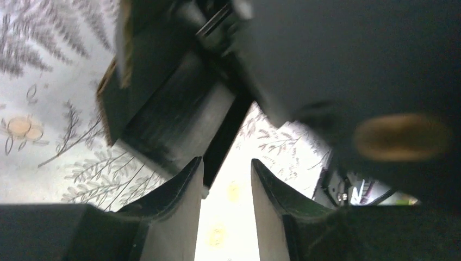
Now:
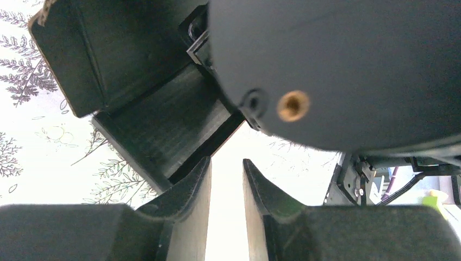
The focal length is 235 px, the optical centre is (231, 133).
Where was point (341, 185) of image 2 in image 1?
[326, 189]
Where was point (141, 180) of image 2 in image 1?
[124, 183]
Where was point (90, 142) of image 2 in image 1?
[63, 139]
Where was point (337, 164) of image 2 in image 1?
[323, 168]
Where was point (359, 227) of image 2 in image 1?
on the gripper
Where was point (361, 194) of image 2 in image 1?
[344, 198]
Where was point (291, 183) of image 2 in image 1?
hidden
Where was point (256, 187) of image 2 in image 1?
on the gripper
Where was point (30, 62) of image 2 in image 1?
out of view
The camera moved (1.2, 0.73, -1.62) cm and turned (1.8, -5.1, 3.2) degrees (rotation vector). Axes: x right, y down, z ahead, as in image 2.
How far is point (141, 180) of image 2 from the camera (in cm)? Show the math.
Match in image 1: (124, 183)
Lens distortion: small
Corrected for the turn = (124, 183) rotated by (-1.8, 5.1, -3.2) degrees = (151, 194)
Disparity in y = 194 - 180 = 14 px
Pixels from centre = 194 - 133 = 61 px
Depth = (focal length × move down - pixels from centre × move ahead) / disparity = (235 × 0.73 - 61 × (-1.62)) / 14 = (171.55 - (-98.82)) / 14 = 270.37 / 14 = 19.3 cm
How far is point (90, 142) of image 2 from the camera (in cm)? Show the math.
Match in image 1: (63, 139)
Lens distortion: small
Corrected for the turn = (63, 139) rotated by (-1.8, 5.1, -3.2) degrees = (93, 154)
Disparity in y = 154 - 142 = 12 px
Pixels from centre = 154 - 133 = 21 px
Depth = (focal length × move down - pixels from centre × move ahead) / disparity = (235 × 0.73 - 21 × (-1.62)) / 12 = (171.55 - (-34.02)) / 12 = 205.57 / 12 = 17.1 cm
